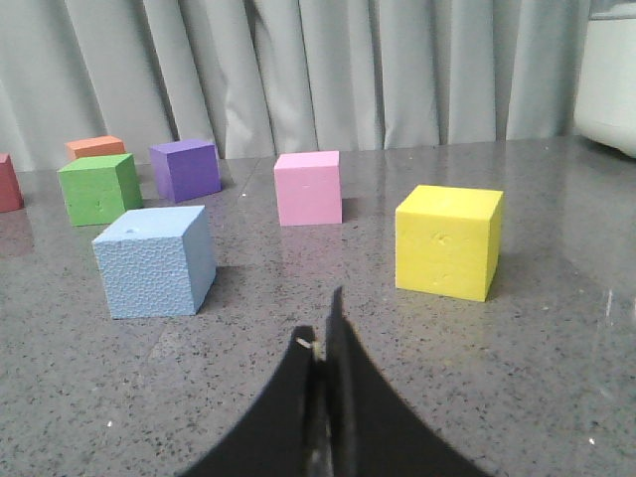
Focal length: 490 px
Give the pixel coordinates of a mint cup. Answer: I don't see any mint cup in this image.
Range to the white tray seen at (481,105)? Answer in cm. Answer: I'd need a view that shows the white tray, and this one doesn't.
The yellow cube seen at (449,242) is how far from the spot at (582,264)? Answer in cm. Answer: 12.0 cm.
